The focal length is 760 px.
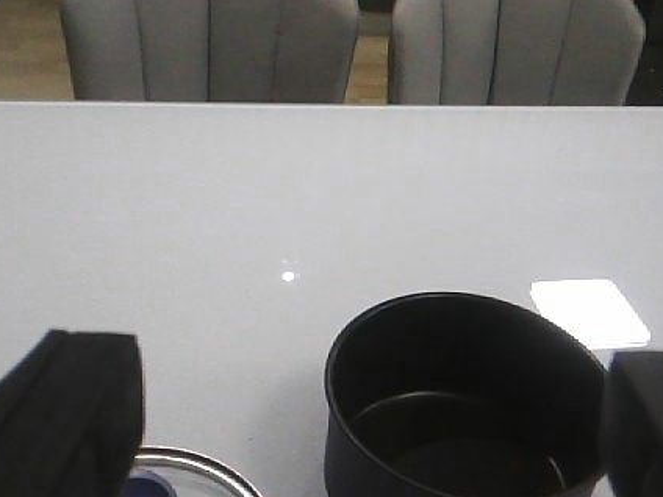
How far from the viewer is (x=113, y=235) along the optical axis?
0.69m

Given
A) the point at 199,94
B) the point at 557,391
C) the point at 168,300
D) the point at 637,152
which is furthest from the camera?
the point at 199,94

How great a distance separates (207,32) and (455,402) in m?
1.02

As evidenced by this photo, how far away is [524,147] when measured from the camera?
35.61 inches

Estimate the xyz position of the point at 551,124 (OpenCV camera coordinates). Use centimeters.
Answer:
(28.2, -16.0, 96.6)

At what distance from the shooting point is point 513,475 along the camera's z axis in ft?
1.60

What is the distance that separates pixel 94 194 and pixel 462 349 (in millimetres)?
405

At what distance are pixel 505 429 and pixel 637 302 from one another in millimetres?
224

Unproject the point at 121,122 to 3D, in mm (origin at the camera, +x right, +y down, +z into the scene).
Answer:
(-236, -142, 877)

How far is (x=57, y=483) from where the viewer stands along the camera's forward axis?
81 millimetres

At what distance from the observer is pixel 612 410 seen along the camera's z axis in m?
0.10

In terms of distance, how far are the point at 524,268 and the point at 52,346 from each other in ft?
2.07

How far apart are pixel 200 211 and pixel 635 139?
55.8 centimetres

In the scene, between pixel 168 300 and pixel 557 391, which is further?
pixel 168 300

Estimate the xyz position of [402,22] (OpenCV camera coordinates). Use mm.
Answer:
(121, -385, 1286)

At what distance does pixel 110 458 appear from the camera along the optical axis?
0.10 meters

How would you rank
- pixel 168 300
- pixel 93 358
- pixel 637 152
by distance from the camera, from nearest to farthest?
pixel 93 358, pixel 168 300, pixel 637 152

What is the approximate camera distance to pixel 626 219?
2.561ft

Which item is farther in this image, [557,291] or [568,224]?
[568,224]

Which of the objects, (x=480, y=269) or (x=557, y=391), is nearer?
(x=557, y=391)

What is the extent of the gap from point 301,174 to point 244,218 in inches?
4.17

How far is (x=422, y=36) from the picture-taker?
132.1 cm

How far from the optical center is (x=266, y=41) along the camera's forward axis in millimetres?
1366
